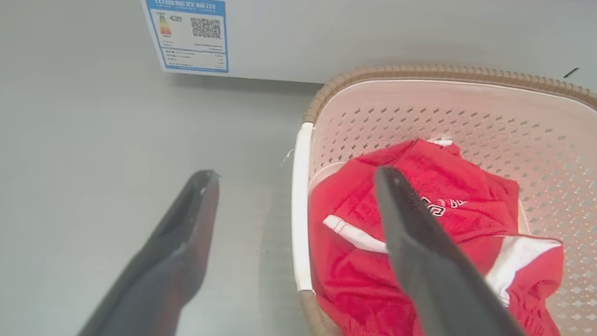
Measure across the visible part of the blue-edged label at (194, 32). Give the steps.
True span ≈ 6.8 cm
Endpoints: (154, 31), (225, 34)
Span in pixels = √((225 - 154)² + (34 - 31)²) = 71 px
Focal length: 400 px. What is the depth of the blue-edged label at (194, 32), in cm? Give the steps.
Depth = focal length × true span / span in pixels = 400 × 6.8 / 71 = 38.3 cm
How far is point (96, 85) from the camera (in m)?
0.454
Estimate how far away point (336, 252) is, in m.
0.367
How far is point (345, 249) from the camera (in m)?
0.366
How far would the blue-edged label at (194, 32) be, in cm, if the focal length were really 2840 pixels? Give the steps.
Depth = focal length × true span / span in pixels = 2840 × 6.8 / 71 = 272.0 cm
